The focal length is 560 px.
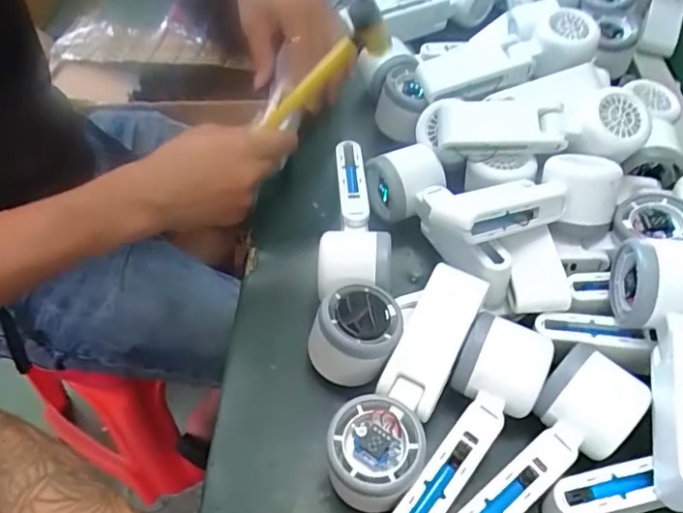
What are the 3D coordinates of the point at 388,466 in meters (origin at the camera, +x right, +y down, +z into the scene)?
(0.027, 0.122, 0.327)

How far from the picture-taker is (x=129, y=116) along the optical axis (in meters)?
0.843

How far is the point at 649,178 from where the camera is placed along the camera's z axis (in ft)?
1.613

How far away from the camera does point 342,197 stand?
0.468 metres

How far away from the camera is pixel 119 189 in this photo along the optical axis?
17.72 inches

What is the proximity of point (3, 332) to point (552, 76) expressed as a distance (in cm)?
63.9

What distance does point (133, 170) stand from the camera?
1.501ft

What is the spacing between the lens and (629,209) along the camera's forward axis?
449 mm

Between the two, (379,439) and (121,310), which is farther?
(121,310)

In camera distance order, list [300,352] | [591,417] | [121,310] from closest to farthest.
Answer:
[591,417], [300,352], [121,310]

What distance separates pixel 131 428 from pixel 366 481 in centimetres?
62.7

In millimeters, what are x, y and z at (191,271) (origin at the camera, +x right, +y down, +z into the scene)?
(-188, 19, 704)

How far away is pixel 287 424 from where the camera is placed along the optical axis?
39.5cm

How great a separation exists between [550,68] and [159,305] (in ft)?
1.595

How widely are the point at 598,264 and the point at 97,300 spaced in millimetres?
514

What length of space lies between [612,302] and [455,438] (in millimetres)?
160

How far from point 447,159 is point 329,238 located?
13.7 centimetres

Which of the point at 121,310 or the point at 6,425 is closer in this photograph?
the point at 6,425

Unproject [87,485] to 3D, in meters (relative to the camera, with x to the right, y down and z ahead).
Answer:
(-0.137, 0.123, 0.304)

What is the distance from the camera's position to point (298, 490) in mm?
367

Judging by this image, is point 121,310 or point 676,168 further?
point 121,310

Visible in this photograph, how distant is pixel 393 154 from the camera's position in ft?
1.615

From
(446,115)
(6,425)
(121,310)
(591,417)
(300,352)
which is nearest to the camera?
(6,425)
